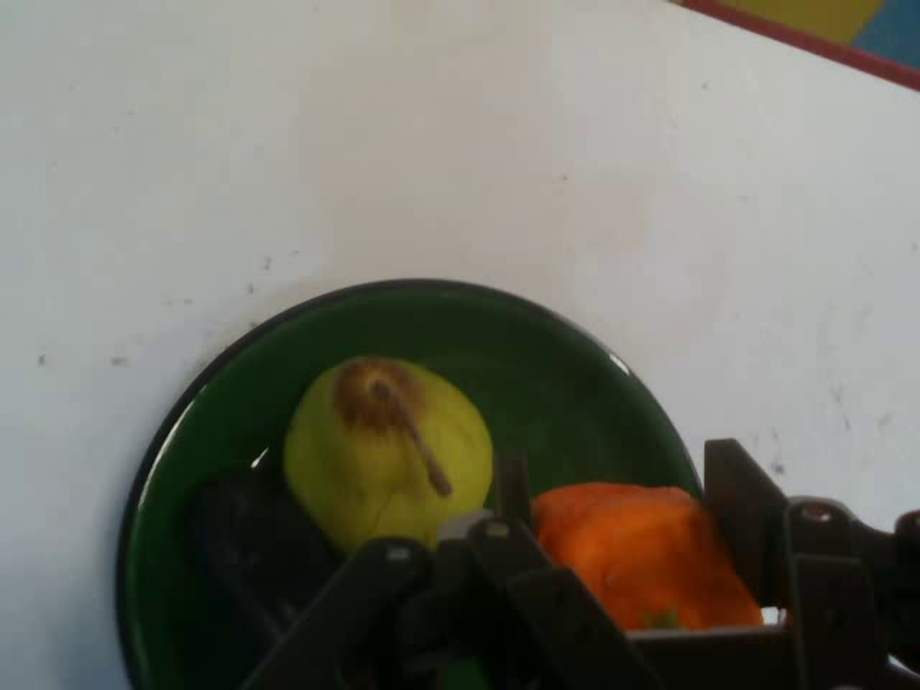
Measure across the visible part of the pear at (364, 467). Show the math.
Physical size ≈ 7.2 cm
Opposite edges: (307, 511), (464, 394)
Size in the image = √((464 - 307)² + (511 - 394)²) = 196 px
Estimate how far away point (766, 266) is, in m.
0.421
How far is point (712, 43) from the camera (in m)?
0.458
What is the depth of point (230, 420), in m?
0.345
